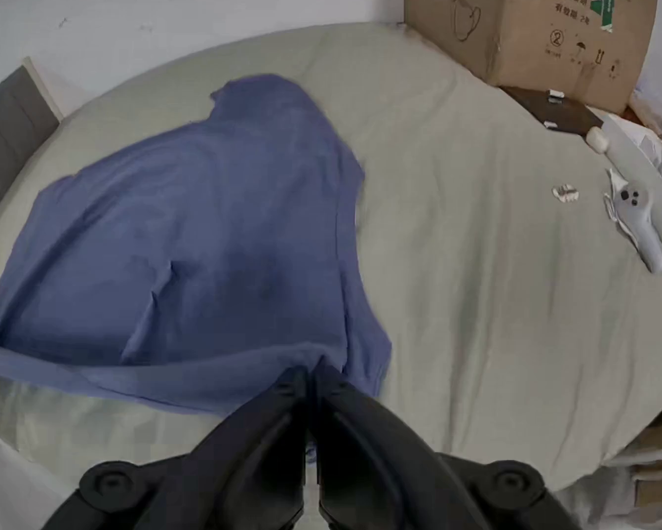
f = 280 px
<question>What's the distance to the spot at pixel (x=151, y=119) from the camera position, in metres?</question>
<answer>Approximately 0.458m.</answer>
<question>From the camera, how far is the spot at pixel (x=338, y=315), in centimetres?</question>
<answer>Approximately 21.3cm.</answer>
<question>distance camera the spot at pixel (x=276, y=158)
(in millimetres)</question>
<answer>Approximately 319mm.</answer>
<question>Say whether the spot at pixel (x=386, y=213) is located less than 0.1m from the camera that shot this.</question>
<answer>No.</answer>
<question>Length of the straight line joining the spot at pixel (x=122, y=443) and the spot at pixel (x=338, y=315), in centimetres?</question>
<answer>Approximately 22.8cm.</answer>
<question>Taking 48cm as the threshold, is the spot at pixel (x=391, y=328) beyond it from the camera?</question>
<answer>No.</answer>
